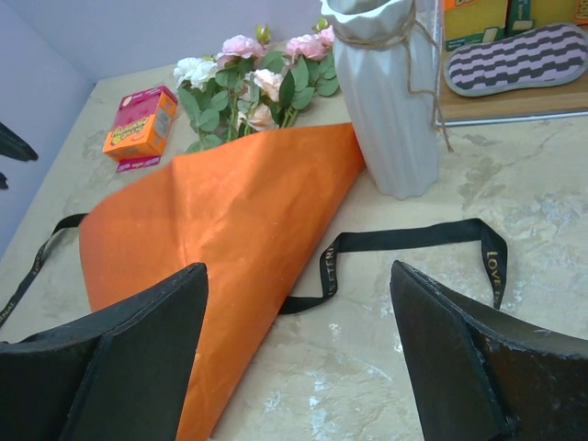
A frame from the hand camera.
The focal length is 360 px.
Depth check: which is nearer the camera, the spot at x=99, y=161 or the spot at x=499, y=23? The spot at x=499, y=23 is the nearer one.
i need the depth for the spot at x=102, y=155 Maybe 70.5 centimeters.
Please determine how far apart the spot at x=93, y=251 and the spot at x=102, y=155 are. Estimated: 33.8 centimeters.
If I'm looking through this camera, how far away is the spot at x=93, y=251? The camera is 44.6 centimeters from the spot at x=93, y=251.
